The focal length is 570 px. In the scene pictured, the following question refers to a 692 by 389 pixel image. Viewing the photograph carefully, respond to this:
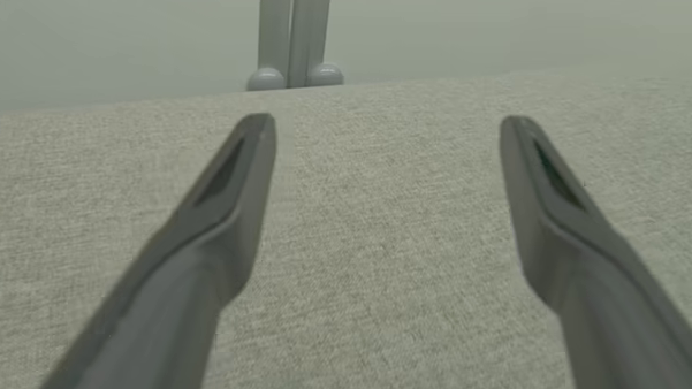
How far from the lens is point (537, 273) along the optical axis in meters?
0.084

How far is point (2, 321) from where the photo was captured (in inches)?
6.18

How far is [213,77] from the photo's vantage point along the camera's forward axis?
58.1cm

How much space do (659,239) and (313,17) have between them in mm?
448

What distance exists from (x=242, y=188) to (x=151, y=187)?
13.7 cm

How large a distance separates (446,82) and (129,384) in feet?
0.945

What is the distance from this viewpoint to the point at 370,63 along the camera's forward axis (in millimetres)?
639

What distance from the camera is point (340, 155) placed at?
0.239 metres

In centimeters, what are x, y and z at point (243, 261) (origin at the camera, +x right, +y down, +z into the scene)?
(-1.5, 1.0, 8.6)

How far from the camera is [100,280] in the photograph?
17.1 cm

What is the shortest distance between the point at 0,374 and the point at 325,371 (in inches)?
3.12

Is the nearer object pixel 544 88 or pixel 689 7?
pixel 544 88

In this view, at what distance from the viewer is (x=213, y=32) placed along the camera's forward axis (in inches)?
21.69

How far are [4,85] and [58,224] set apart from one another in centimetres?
40.6

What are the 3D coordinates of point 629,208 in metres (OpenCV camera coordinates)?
(0.114, 0.006, 0.225)

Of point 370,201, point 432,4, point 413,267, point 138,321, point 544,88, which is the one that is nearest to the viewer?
point 138,321

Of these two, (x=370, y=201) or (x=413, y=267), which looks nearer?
(x=413, y=267)

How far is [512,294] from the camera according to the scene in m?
0.181

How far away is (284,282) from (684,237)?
15.2cm

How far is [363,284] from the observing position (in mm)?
179

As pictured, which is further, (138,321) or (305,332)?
(305,332)

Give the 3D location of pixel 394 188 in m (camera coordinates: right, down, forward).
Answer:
(0.019, -0.003, 0.222)

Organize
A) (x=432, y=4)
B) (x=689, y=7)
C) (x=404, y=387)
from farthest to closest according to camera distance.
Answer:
(x=689, y=7) > (x=432, y=4) > (x=404, y=387)
